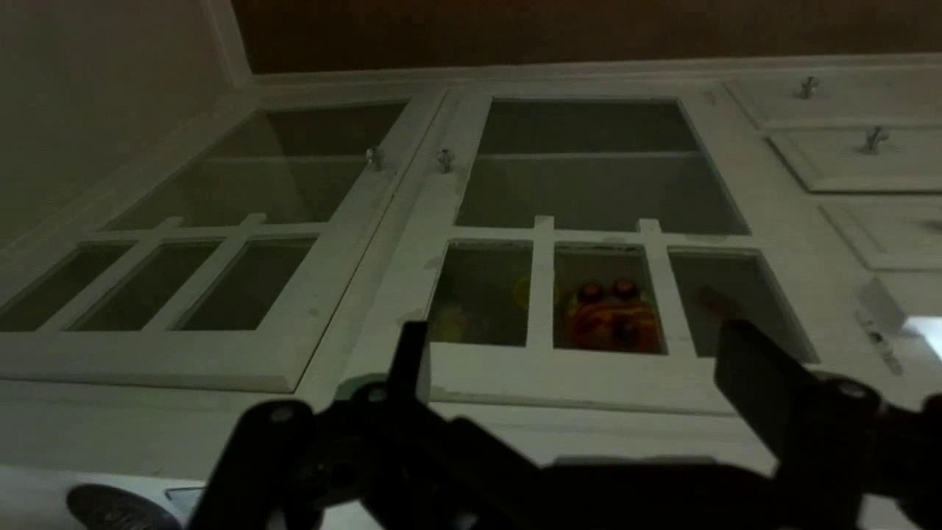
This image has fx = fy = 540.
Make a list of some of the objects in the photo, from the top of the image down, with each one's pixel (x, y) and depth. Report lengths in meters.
white drawer: [903, 97], 0.971 m
white drawer: [908, 160], 0.774 m
white drawer: [884, 236], 0.617 m
white glass-door cabinet: [584, 244], 0.656 m
white glass-door cabinet: [204, 283], 0.633 m
red orange toy: [620, 319], 0.557 m

